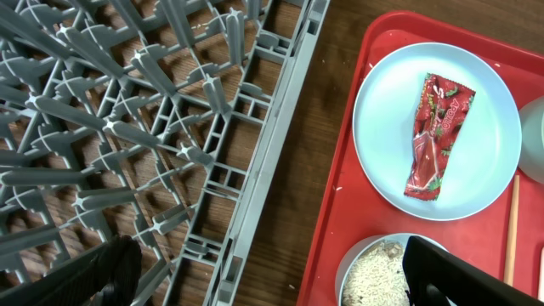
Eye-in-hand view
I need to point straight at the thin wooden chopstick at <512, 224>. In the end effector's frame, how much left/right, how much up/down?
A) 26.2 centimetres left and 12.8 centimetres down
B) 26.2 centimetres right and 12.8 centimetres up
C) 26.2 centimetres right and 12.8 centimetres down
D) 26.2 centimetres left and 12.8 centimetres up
C) 26.2 centimetres right and 12.8 centimetres down
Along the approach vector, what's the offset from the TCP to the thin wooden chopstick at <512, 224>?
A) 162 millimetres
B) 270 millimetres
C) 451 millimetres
A) 162 millimetres
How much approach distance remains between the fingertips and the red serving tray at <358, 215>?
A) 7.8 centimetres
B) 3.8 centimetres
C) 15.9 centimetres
C) 15.9 centimetres
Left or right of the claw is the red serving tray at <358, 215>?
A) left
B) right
B) right
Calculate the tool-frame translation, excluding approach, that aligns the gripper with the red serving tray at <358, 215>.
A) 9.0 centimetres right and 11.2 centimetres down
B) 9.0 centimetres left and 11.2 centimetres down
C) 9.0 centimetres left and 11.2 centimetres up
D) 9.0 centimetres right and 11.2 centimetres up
A) 9.0 centimetres right and 11.2 centimetres down
